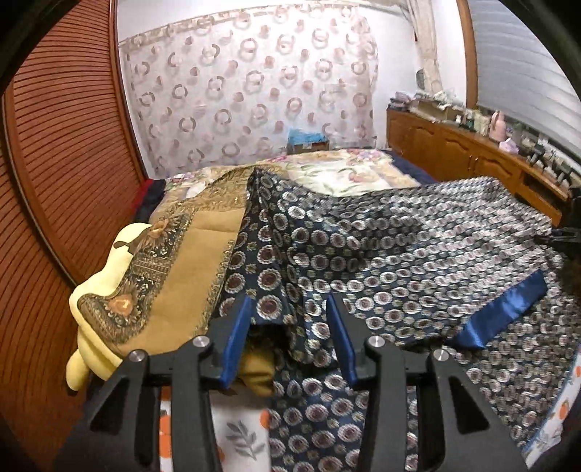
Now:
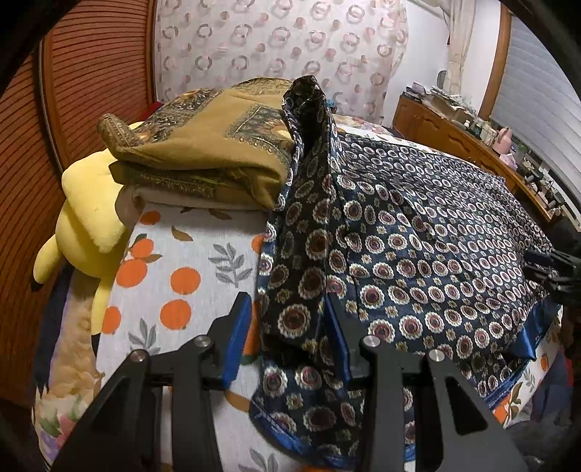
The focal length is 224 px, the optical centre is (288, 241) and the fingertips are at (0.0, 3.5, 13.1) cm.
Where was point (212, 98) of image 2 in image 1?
[183, 232]
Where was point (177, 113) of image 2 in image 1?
[151, 267]
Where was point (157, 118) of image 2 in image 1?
[134, 275]
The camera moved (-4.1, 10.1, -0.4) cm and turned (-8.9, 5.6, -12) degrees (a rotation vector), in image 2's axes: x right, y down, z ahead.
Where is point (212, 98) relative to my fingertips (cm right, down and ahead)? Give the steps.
In image 1: (183, 232)
Lens distortion: too large to triangulate
Depth by eye ≈ 21.4 cm
Right of the camera ≈ -8.9 cm
Down from the camera ≈ -16.9 cm
Offset = (right, down, depth) − fingertips = (-8.9, -16.9, 21.4) − (0.0, 3.5, 13.1) = (-8.9, -20.4, 8.3) cm
Between the fingers? no
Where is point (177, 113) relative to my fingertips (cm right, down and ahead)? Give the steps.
In image 1: (151, 267)
Lens distortion: too large to triangulate
Depth by eye ≈ 19.3 cm
Right of the camera ≈ -12.1 cm
Down from the camera ≈ -14.0 cm
Offset = (right, down, depth) − fingertips = (-12.1, -14.0, 19.3) − (0.0, 3.5, 13.1) = (-12.1, -17.5, 6.2) cm
Between the fingers? no
